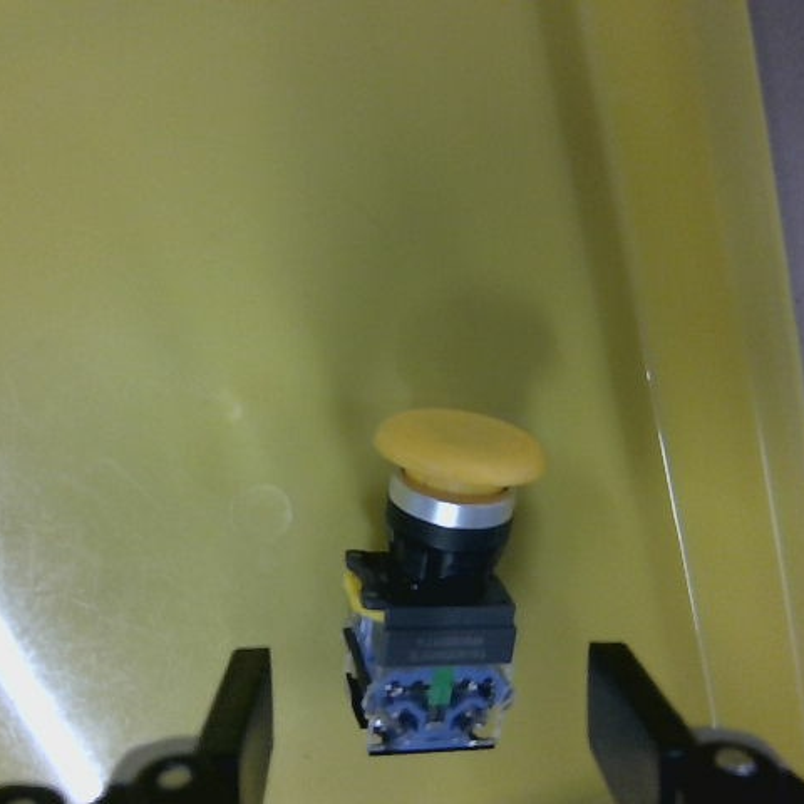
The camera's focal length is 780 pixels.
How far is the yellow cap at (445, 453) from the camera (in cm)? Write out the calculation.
Actual size ~ 3.7 cm
Edge pixels: (381, 453), (543, 453)
Size in pixels = 543 - 381 = 162 px
Depth = focal length * actual size / size in pixels = 780 * 3.7 / 162 = 17.8 cm
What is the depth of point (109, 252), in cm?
18.9
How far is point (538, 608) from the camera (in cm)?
21.7
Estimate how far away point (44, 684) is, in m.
0.206
